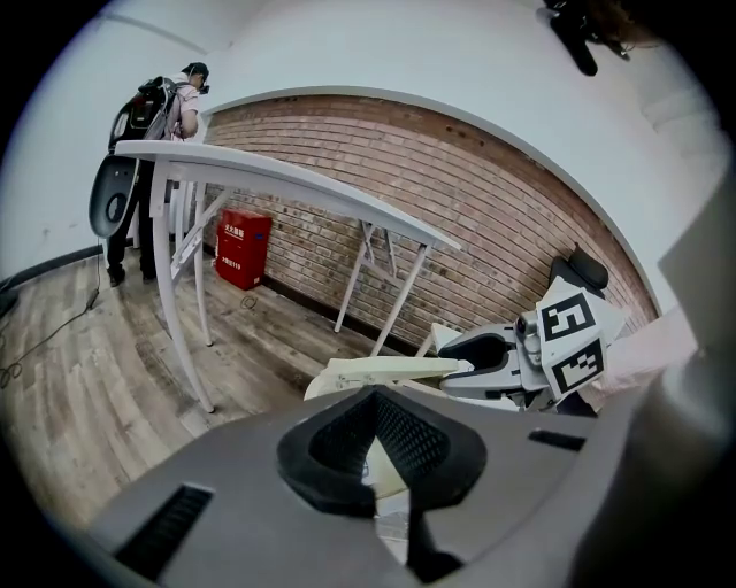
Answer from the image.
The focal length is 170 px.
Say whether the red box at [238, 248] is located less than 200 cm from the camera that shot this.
yes
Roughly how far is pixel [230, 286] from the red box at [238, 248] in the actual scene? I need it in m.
0.302
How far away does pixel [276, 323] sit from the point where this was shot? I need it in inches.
38.2
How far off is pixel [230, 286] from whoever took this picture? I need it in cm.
108.9
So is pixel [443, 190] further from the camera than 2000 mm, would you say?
no
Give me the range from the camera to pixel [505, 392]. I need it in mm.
147
